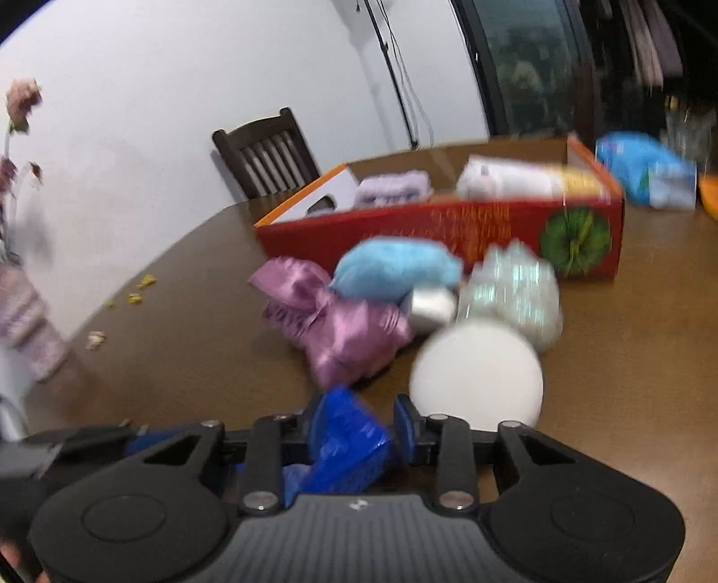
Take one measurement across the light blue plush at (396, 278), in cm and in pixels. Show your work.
True size ≈ 4.1 cm
Opposite edges: (394, 303), (401, 237)
Size in pixels = √((401 - 394)² + (303 - 237)²) = 66 px
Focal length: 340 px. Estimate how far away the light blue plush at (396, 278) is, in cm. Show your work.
Distance from the camera = focal length · true size / size in pixels = 340 · 4.1 / 66 = 21.1 cm
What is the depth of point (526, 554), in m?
0.039
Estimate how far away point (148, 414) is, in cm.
25.4
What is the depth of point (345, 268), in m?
0.216
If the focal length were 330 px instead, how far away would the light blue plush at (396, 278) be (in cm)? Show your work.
Distance from the camera = focal length · true size / size in pixels = 330 · 4.1 / 66 = 20.5 cm
